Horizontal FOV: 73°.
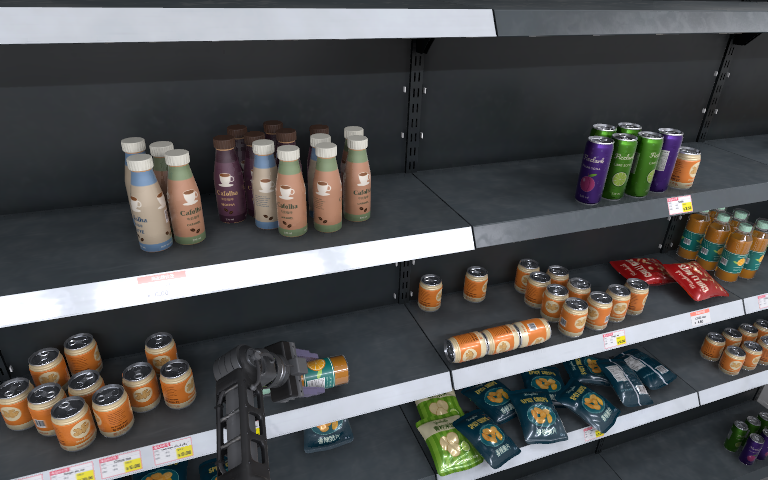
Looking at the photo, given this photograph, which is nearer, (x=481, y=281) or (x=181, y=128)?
(x=181, y=128)

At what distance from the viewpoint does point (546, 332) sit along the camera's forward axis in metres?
1.332

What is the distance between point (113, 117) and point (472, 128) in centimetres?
82.6

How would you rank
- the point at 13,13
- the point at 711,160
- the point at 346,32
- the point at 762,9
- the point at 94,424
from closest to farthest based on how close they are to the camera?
the point at 13,13 < the point at 346,32 < the point at 94,424 < the point at 762,9 < the point at 711,160

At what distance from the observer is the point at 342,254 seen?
3.163ft

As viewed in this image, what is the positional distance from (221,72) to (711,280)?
1511mm

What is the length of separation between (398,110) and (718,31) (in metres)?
0.680

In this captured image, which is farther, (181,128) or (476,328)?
(476,328)

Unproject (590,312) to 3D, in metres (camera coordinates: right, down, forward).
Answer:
(0.563, 0.198, 1.404)

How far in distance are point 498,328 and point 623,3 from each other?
814 mm

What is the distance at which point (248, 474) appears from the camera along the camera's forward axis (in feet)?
2.429

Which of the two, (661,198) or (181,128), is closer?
(181,128)

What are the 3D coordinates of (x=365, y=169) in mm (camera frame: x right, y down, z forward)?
(-36, -138, 1011)

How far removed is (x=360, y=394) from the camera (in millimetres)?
1185

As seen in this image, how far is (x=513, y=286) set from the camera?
63.16 inches

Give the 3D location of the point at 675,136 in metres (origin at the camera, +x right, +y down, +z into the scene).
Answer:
(0.664, -0.236, 1.174)

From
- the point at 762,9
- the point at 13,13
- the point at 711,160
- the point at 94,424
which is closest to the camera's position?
the point at 13,13

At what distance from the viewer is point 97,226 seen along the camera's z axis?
1.005m

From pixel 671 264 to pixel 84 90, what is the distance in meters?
1.638

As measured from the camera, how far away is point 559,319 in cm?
140.6

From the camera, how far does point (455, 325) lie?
1.421m

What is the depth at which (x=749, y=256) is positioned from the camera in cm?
165.1

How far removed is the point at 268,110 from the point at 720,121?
4.653 ft
